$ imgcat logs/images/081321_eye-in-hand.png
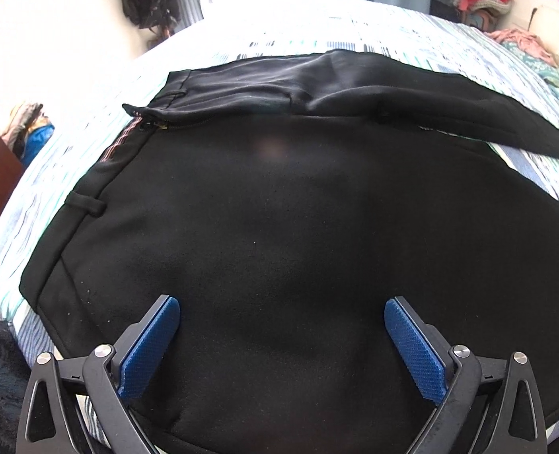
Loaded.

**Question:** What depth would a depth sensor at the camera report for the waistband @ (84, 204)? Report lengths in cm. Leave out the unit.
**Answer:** 14.0

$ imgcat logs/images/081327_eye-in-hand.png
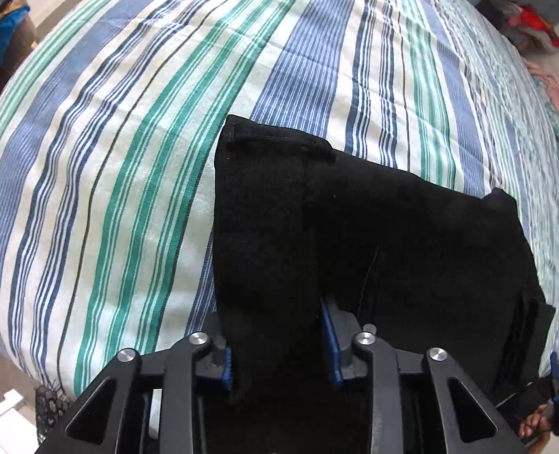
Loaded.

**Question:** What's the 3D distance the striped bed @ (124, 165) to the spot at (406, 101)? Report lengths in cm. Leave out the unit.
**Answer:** 24.0

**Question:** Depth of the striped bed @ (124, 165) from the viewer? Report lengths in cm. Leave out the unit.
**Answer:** 12.1

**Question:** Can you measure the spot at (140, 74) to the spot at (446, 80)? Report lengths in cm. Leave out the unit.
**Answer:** 34.9

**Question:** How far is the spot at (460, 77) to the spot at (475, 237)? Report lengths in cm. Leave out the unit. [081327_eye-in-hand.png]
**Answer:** 28.2

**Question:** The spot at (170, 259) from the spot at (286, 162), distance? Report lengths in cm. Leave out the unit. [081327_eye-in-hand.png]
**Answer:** 7.9

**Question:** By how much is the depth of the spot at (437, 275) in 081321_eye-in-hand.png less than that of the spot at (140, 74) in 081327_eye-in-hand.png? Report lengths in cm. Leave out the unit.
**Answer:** 3.1

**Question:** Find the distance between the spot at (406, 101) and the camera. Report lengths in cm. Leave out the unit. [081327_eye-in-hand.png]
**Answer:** 19.1

